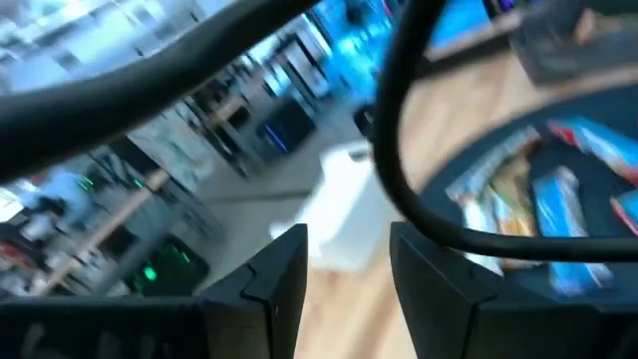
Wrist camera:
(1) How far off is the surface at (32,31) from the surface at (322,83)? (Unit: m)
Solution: Around 3.234 meters.
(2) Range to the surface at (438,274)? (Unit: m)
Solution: About 0.070 meters.
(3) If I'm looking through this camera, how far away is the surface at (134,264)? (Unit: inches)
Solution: Looks like 97.1 inches.
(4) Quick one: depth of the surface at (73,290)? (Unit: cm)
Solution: 243.8 centimeters from the camera.
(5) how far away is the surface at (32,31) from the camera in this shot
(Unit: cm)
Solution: Looks like 345.4 centimeters.
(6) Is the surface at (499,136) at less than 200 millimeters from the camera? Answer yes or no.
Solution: no
